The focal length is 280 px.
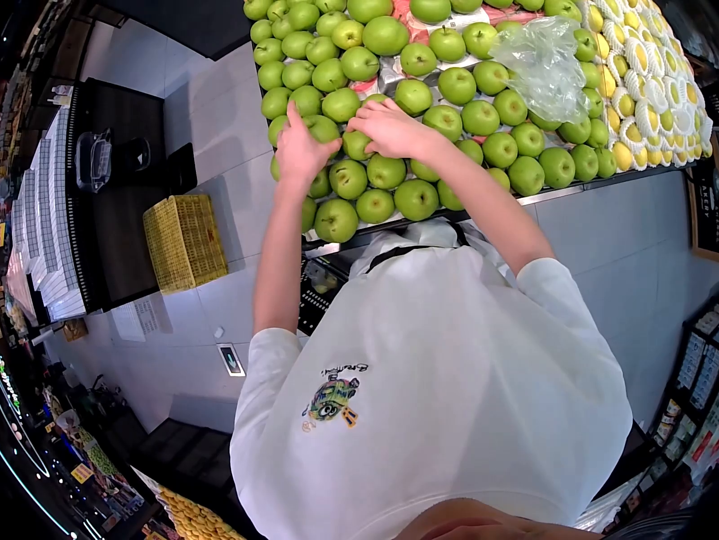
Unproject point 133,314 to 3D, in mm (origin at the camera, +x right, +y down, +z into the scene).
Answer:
(-1948, 417, 1772)

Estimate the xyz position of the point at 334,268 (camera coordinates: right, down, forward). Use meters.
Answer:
(-0.117, -0.007, 1.277)

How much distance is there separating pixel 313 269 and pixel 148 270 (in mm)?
1099

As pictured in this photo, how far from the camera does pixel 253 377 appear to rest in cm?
32.5

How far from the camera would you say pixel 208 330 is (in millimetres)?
1905

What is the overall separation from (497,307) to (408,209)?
25.9cm

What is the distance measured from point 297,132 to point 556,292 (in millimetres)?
450

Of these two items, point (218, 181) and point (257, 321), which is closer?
point (257, 321)

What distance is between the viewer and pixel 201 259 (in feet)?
4.916

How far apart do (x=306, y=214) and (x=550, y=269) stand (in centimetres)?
45.0

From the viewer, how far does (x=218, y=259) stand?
1.666 m

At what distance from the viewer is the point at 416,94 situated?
0.428m

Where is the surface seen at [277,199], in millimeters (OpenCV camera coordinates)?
(-134, -113, 425)

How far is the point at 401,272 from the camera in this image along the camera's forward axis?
39.1 cm

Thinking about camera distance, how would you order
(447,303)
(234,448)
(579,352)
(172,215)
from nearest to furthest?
(579,352) < (234,448) < (447,303) < (172,215)

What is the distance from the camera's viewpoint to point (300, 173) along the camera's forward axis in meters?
0.407

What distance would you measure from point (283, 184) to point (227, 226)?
1.463 m

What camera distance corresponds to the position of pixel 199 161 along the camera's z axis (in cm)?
158.2

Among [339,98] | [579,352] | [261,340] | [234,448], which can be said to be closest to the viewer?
[579,352]

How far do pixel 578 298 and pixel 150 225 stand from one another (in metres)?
2.001

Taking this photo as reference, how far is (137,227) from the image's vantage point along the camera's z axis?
4.231 ft

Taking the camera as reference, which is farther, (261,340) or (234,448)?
(261,340)

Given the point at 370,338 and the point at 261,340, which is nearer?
the point at 370,338
